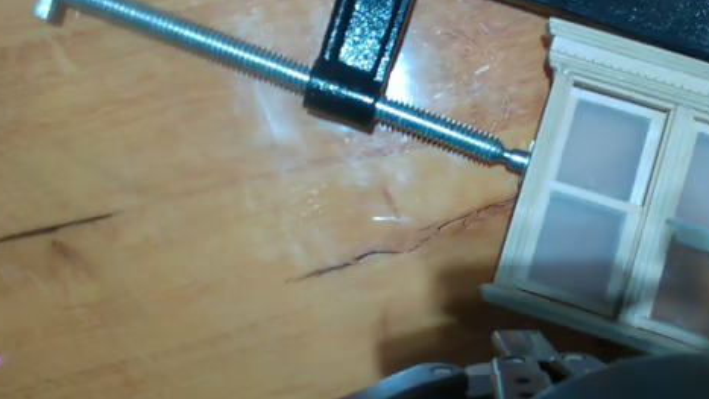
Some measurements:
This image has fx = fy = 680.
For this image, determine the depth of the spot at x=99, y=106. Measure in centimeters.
Around 39.0 centimeters
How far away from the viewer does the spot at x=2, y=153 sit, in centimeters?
Around 39.5 centimeters
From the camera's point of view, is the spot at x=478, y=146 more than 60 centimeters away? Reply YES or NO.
NO
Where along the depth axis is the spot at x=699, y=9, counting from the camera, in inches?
Around 13.7 inches
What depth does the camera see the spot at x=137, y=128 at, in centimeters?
Around 38.9 centimeters
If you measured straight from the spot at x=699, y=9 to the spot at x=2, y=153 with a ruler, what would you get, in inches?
Around 15.1 inches
